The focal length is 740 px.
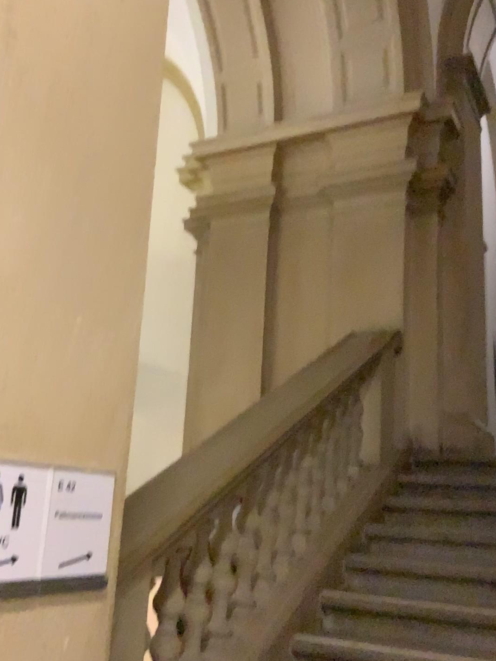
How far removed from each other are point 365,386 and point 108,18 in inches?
131

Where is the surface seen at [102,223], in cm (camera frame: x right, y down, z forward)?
(-33, -24, 166)

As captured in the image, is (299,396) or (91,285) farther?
(299,396)

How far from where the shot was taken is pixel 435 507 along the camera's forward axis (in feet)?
13.7

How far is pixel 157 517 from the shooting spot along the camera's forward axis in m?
2.55

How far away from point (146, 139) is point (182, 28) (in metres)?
0.45

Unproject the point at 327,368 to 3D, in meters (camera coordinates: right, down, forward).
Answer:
(0.45, 0.21, 4.20)

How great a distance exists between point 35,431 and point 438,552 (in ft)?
9.08

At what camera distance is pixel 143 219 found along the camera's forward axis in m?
1.80

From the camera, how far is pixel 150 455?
9.67ft

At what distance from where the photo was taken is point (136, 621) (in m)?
2.30

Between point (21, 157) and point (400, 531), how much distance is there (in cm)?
315

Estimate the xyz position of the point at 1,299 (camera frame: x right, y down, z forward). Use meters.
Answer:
(-0.46, -0.06, 1.37)

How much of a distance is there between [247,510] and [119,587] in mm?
1056

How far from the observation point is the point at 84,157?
1.62 m

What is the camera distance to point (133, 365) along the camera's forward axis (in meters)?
1.73

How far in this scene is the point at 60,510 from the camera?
4.83ft

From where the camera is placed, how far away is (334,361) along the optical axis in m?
4.27

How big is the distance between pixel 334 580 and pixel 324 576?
62mm
